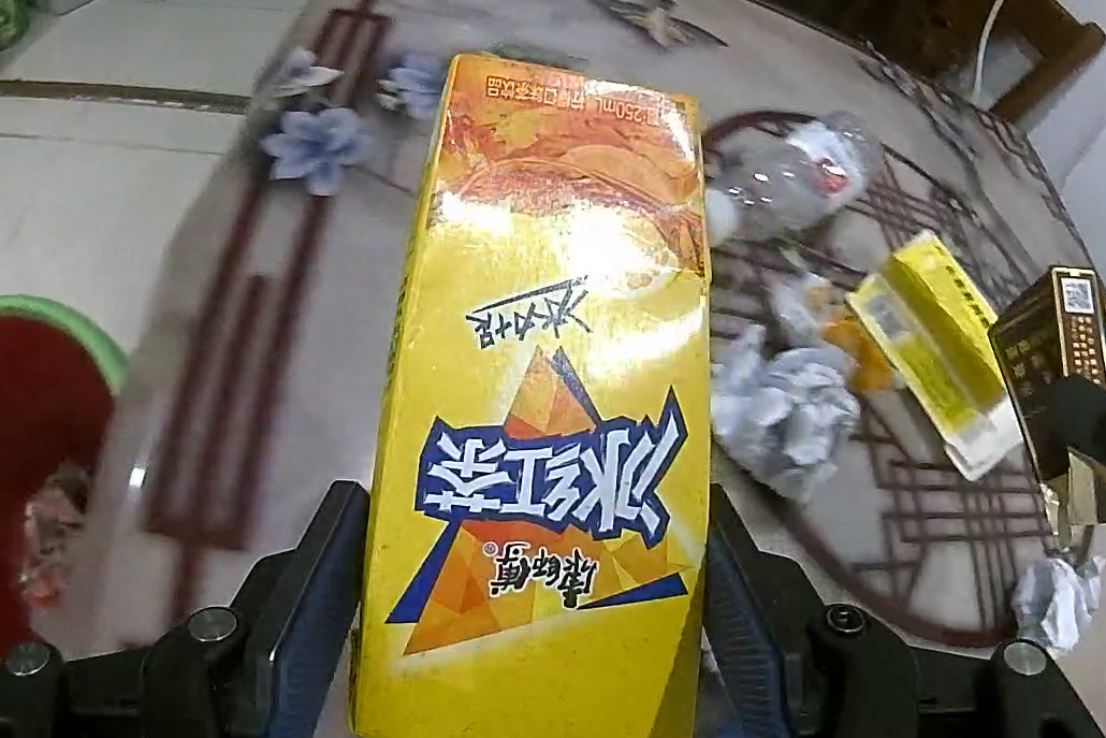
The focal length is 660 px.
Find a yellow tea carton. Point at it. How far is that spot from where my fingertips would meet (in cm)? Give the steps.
Where the fingertips would meet: pixel (520, 488), depth ≈ 13.1 cm
Yellow tea carton: pixel (536, 534), depth ≈ 9.7 cm
Ahead = object depth - fingertip depth = 9.7 - 13.1 = -3.4 cm
Right of the fingertips ≈ 0.2 cm
Down from the fingertips ≈ -0.1 cm
Distance = √(ahead² + right² + down²) = √((-3.4)² + 0.2² + (-0.1)²) = 3.4 cm
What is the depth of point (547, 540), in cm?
9.7
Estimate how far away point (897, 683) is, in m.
0.061
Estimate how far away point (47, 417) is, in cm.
39.9
